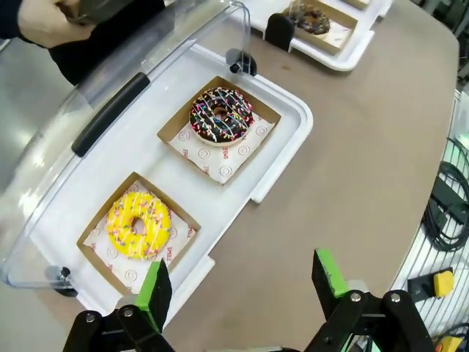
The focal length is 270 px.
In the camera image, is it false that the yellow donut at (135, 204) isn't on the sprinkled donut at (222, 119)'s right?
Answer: No
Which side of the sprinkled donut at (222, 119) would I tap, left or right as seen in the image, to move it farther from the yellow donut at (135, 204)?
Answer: Left
